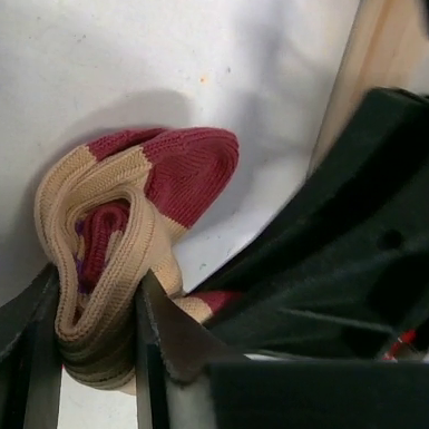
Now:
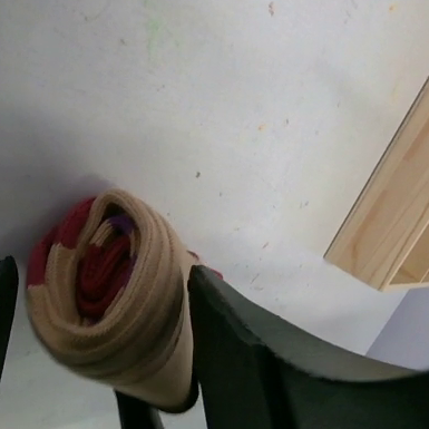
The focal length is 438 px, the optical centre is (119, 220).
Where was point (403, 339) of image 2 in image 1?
hidden
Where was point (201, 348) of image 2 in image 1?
on the gripper
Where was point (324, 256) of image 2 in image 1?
hidden
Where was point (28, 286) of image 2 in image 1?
moved
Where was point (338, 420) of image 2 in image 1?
on the gripper
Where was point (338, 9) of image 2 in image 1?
out of view
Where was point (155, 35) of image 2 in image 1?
out of view
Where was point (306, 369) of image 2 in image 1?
on the gripper
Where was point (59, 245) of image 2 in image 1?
moved
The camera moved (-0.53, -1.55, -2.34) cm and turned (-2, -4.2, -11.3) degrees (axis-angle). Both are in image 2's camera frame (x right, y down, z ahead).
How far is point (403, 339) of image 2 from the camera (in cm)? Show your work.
Match in image 1: hidden, so can't triangulate
Estimated depth ≈ 67.6 cm
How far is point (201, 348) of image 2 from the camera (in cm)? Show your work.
Match in image 1: it moves with the camera, so can't triangulate
Estimated depth ≈ 12.9 cm
